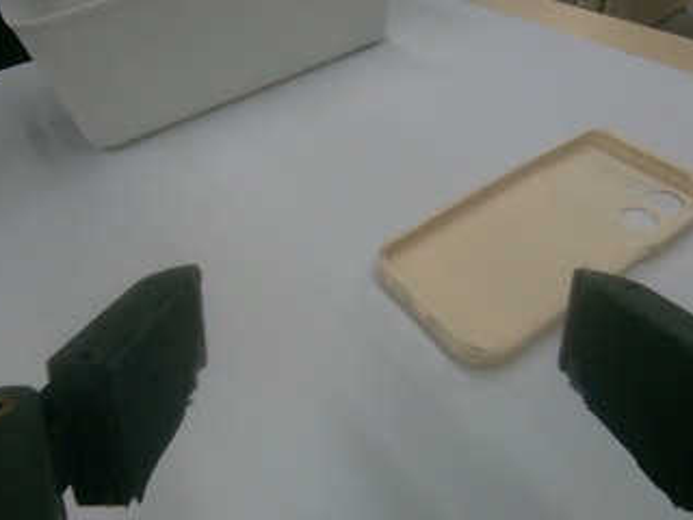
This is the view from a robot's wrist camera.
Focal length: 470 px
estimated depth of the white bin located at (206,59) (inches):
13
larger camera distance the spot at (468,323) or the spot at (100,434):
spot at (468,323)
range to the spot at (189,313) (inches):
3
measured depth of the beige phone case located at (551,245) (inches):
9
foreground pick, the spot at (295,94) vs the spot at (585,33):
spot at (295,94)
